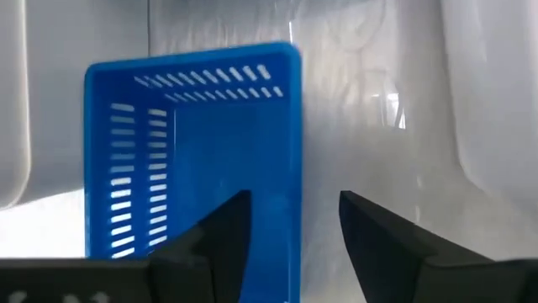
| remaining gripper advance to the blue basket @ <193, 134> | 0.081 m |
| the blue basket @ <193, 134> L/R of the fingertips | left |
